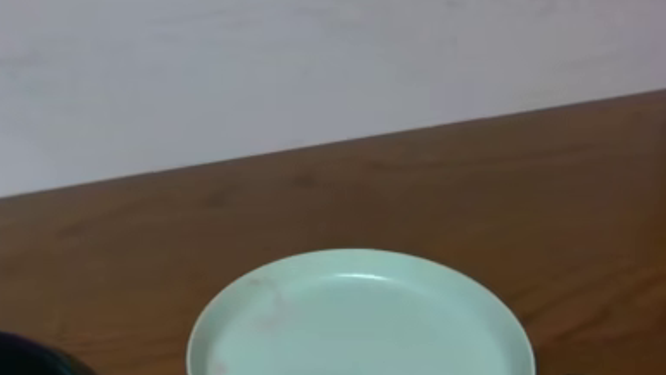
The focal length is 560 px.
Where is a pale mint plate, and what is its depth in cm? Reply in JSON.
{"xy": [361, 368], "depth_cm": 32.8}
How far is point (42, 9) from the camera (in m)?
0.524
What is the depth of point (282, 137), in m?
0.619
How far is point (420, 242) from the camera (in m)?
0.440
